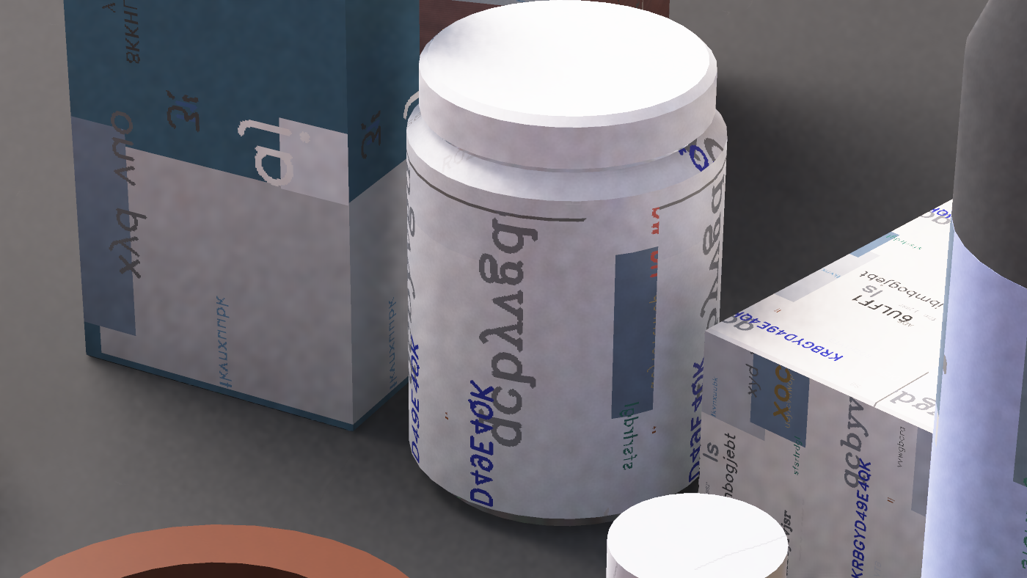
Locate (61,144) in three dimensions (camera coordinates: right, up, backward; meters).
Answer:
(-0.143, 0.046, -1.009)

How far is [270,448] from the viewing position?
0.847 meters

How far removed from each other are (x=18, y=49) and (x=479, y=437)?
33.5 centimetres

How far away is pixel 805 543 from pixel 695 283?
7.0 cm

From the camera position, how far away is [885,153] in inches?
39.67

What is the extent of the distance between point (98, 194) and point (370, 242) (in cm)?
7.9

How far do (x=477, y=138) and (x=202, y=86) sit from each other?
0.314ft

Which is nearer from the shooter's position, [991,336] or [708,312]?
[991,336]

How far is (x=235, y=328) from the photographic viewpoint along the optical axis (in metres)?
0.858

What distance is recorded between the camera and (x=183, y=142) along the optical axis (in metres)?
0.839

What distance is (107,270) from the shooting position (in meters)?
0.872

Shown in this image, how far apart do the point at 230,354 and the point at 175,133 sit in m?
0.065

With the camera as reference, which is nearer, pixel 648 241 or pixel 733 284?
pixel 648 241

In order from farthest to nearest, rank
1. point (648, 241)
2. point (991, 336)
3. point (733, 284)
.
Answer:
point (733, 284), point (648, 241), point (991, 336)

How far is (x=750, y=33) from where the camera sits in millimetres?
1090

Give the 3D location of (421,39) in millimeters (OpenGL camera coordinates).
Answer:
(-26, 71, -909)

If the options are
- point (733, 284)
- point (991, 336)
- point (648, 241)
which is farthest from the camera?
point (733, 284)

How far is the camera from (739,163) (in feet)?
3.282

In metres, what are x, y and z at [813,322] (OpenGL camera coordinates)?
(0.073, -0.008, -0.779)

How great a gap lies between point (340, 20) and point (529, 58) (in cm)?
4.9

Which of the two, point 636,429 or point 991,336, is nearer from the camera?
point 991,336

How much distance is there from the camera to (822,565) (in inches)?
30.53

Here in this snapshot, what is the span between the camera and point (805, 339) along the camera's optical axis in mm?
771
